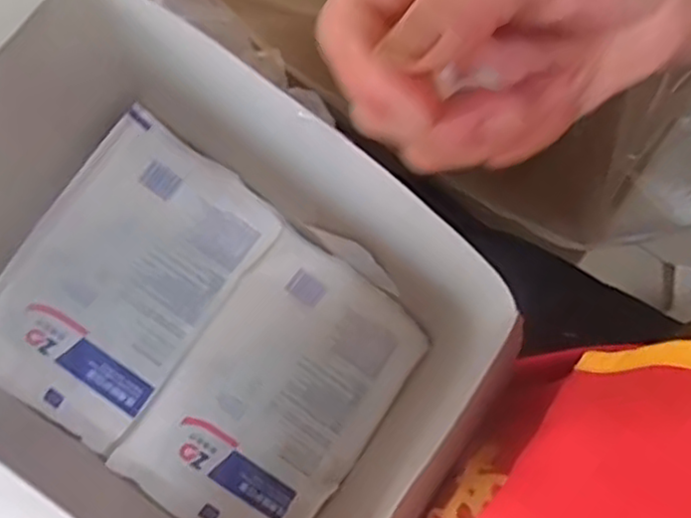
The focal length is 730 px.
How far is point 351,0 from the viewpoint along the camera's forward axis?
20.8cm

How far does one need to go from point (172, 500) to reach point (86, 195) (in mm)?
202

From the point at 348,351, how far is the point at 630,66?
0.957 ft

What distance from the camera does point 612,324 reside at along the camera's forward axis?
0.479m

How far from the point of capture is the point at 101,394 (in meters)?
0.457

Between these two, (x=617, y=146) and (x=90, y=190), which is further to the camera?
(x=617, y=146)

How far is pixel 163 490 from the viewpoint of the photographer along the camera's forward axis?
44.4cm

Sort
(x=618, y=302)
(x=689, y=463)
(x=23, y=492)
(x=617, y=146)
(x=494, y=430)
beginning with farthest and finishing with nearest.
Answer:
(x=617, y=146), (x=618, y=302), (x=494, y=430), (x=23, y=492), (x=689, y=463)

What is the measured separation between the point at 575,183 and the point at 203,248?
32.5 centimetres

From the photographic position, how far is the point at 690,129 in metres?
0.583

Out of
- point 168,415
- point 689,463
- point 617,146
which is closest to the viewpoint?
point 689,463

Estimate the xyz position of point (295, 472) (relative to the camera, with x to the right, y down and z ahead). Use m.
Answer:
(-0.032, 0.139, 0.465)

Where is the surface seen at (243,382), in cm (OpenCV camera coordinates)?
(-6.6, 7.9, 46.2)

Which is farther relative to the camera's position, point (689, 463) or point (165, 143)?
point (165, 143)

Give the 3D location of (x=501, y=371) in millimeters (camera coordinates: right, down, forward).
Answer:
(75, 54, 346)

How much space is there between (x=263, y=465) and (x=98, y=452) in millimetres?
105

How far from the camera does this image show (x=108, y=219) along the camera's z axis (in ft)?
1.555

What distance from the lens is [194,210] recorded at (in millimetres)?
490

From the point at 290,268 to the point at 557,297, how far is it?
180 mm

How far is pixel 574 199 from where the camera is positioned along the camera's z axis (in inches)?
24.88

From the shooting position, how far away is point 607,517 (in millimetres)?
213

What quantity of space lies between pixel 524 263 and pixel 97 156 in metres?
0.294
